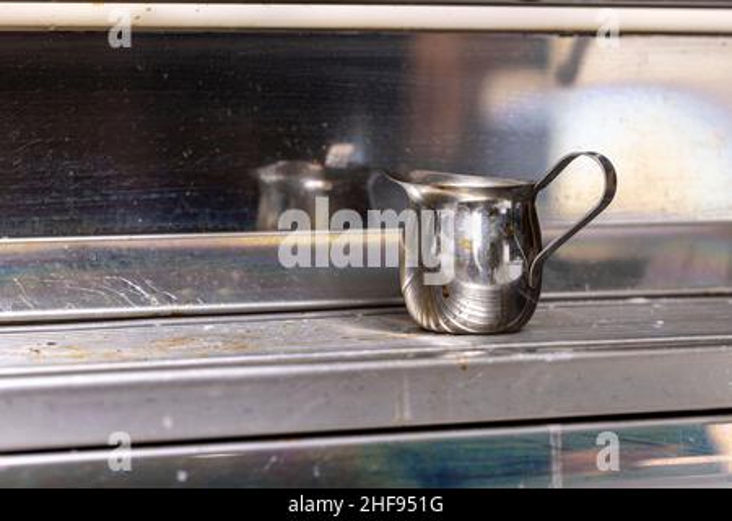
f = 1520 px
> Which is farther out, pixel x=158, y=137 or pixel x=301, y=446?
pixel x=158, y=137
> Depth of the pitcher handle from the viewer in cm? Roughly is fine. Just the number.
69
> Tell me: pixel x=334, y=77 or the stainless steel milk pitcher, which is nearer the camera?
stainless steel milk pitcher
